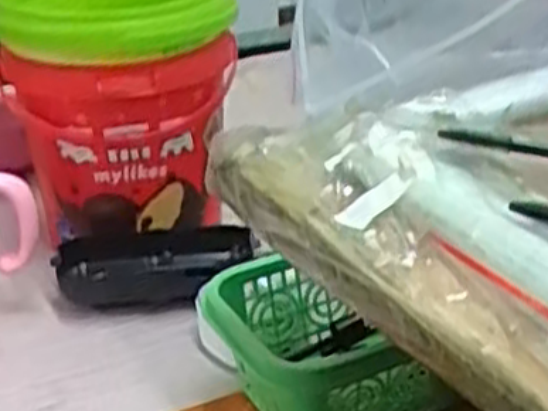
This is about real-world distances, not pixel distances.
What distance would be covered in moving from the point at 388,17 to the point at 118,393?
0.316m

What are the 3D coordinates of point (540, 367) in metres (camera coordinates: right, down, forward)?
(0.063, 0.039, 0.228)

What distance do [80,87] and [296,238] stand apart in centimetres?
22.7

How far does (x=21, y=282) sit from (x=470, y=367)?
342 millimetres

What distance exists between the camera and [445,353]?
0.253 metres

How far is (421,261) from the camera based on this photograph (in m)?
0.280

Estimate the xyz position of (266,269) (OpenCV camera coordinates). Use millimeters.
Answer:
(-3, 30, 444)

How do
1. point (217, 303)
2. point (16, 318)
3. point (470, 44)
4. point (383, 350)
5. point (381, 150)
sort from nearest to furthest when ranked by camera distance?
1. point (381, 150)
2. point (383, 350)
3. point (217, 303)
4. point (470, 44)
5. point (16, 318)

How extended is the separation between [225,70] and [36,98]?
0.104 metres

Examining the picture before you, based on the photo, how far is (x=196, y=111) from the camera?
1.749ft

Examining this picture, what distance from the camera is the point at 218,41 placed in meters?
0.531

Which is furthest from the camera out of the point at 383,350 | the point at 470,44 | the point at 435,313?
the point at 470,44

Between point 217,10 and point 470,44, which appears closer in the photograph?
point 470,44

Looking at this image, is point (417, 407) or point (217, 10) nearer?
point (417, 407)

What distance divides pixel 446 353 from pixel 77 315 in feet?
1.012

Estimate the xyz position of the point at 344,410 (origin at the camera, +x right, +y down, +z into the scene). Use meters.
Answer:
(0.029, 0.083, 0.389)

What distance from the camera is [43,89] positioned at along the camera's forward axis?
1.687ft

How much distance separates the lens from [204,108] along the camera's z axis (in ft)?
1.759

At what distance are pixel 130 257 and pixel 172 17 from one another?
0.451 ft

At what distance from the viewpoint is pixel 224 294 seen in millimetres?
418

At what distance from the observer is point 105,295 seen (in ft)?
1.741

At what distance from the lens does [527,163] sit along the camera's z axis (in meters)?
0.315
